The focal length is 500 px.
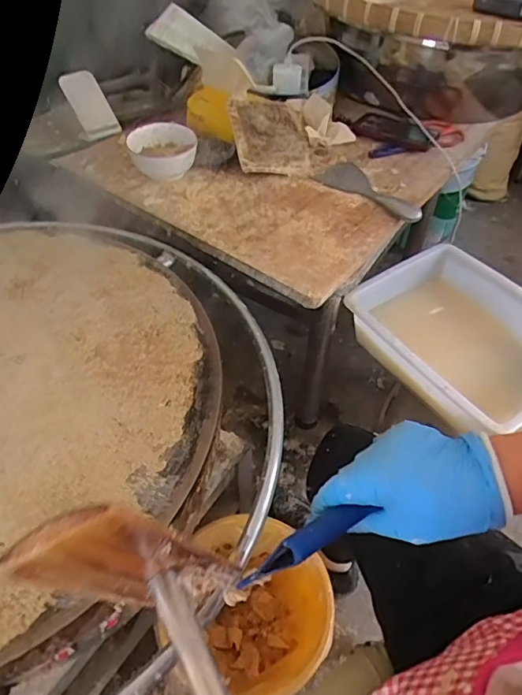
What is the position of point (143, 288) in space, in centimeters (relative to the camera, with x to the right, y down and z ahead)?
(-15.9, -7.9, 66.8)

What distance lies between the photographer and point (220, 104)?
3.040 feet

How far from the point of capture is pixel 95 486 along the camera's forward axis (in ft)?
1.589

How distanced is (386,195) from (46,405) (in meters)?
0.634

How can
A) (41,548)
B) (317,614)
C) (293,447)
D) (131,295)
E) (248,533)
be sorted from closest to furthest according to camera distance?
(41,548)
(248,533)
(131,295)
(317,614)
(293,447)

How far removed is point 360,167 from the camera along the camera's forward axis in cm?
94.7

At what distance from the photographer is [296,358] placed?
1328 mm

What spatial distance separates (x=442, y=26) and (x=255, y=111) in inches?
13.57

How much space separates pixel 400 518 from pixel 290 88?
95.6 centimetres

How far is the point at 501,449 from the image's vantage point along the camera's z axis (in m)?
0.329

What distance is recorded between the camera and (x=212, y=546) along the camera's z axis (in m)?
0.785

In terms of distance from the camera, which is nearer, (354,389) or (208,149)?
(208,149)

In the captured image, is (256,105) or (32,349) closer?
(32,349)

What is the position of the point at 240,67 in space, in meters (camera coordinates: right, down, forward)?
(-0.038, -0.531, 0.938)

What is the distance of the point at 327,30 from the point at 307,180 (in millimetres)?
504

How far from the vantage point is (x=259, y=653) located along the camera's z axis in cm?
85.3

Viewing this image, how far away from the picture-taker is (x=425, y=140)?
965 mm

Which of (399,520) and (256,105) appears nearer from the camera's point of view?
(399,520)

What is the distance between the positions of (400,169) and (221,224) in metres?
0.369

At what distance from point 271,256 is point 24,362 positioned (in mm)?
369

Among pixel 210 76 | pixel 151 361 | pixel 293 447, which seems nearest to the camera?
pixel 151 361

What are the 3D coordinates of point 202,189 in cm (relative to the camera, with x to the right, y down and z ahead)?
(-10.2, -27.6, 86.4)

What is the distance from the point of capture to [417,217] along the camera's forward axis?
0.790 m
